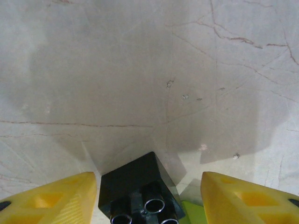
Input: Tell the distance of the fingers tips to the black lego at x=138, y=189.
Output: 1.5 cm
